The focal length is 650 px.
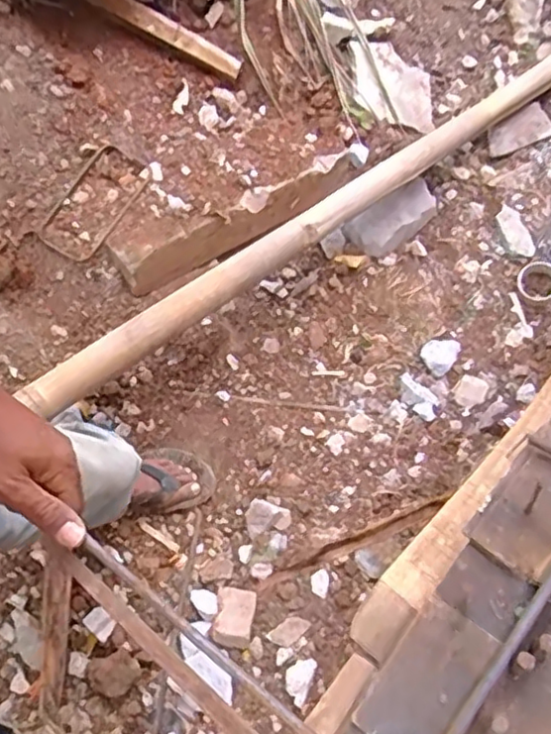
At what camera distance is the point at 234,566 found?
114.2 cm

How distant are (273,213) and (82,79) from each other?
44.7 centimetres

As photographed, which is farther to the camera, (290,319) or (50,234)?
(290,319)

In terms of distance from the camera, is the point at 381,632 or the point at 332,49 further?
the point at 332,49

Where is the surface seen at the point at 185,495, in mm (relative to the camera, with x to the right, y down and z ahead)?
(-162, 234, 1167)

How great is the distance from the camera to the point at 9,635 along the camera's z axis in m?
1.06

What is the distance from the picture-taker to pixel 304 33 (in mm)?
1498

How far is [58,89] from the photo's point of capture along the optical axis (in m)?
1.28

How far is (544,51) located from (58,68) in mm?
1240

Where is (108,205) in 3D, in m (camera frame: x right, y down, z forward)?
(-0.321, -0.309, 1.280)

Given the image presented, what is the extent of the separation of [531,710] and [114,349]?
81.2 cm

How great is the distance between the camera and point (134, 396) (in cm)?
123.1

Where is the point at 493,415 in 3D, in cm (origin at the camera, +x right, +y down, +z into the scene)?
(43.5, 9.8, 128.0)

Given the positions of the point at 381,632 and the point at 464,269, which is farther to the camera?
the point at 464,269

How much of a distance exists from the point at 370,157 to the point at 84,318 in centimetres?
75.7

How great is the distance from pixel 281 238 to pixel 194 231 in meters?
0.18

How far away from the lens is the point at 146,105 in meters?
1.38

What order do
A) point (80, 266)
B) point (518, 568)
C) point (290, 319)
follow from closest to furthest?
point (518, 568)
point (80, 266)
point (290, 319)

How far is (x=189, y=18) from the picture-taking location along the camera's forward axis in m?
1.47

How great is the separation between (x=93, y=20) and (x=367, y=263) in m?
0.74

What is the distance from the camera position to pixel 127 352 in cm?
105.1

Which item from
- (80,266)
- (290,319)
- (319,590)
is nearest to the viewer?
(319,590)

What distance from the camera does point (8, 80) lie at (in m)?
1.25
